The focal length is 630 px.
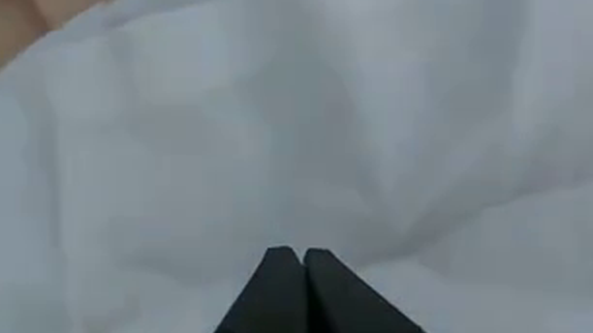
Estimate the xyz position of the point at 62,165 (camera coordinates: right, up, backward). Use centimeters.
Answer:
(-7.9, 0.0, -20.5)

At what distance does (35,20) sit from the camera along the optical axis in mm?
214

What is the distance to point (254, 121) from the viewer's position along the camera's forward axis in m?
0.197

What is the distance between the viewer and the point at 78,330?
0.202 meters

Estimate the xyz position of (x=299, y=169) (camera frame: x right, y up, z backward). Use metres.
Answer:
(0.000, -0.001, -0.196)

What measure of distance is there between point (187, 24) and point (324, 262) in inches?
4.98

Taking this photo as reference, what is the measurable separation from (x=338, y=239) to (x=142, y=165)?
6.7 centimetres

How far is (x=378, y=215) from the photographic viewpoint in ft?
0.637

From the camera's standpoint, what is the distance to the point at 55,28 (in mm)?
213

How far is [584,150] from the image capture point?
19.4 cm

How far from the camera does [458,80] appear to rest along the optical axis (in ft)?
0.625

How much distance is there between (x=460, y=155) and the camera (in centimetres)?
19.1

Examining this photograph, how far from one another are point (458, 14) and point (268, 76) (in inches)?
2.34

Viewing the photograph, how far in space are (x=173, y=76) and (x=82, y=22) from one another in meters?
0.042

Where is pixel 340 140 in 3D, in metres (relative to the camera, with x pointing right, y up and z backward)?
(0.013, 0.008, -0.192)

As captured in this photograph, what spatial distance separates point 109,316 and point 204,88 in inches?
3.19

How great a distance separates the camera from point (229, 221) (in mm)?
199

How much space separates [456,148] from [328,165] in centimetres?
3.8
